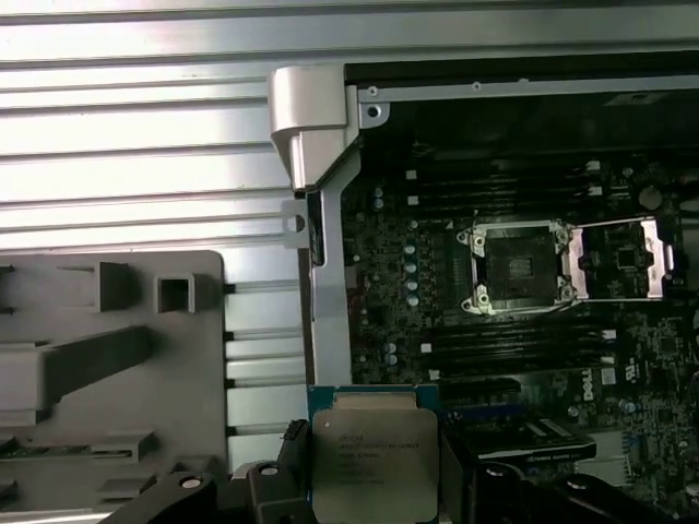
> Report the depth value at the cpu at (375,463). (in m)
I'd estimate 0.145 m.
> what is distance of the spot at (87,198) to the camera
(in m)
Roughly 0.363 m from the viewpoint.
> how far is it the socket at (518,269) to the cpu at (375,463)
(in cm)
Close to 25.3 cm.
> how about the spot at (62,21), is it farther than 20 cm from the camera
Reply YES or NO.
YES
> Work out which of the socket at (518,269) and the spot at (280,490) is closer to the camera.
The spot at (280,490), it seems.
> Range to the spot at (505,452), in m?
About 0.279 m.
